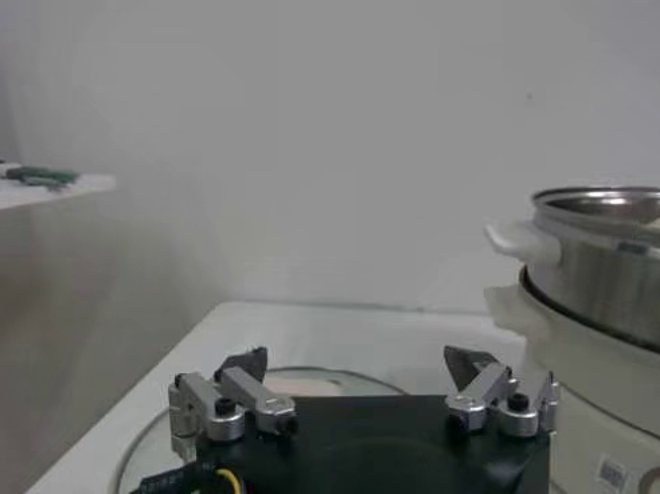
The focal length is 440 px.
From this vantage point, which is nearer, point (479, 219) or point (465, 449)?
point (465, 449)

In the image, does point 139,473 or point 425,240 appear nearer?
point 139,473

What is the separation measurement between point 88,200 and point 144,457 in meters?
0.488

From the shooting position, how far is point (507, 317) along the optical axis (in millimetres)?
350

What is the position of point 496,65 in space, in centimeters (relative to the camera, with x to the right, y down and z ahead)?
(22.6, -24.7, 59.5)

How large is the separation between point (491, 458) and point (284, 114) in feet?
1.912

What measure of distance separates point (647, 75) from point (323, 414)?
0.656m

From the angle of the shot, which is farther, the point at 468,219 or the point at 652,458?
the point at 468,219

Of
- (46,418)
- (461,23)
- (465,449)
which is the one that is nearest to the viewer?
(465,449)

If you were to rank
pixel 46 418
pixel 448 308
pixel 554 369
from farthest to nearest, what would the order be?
pixel 46 418, pixel 448 308, pixel 554 369

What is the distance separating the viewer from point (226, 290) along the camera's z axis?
733 mm

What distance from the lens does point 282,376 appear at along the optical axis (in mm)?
500

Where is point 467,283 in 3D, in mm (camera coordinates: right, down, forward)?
(213, 57, 680)

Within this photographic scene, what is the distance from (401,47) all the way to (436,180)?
0.623 ft

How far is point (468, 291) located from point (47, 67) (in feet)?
2.389

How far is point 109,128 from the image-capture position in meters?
0.683

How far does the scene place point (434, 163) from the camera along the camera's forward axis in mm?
639

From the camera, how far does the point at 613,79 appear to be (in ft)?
1.910

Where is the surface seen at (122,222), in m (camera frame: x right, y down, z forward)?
(-0.337, -0.040, 0.722)

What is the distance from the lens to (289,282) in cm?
71.6

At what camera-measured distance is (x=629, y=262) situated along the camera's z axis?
0.261 metres

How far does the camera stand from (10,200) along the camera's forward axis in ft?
1.461

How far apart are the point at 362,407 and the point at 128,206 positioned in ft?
2.133
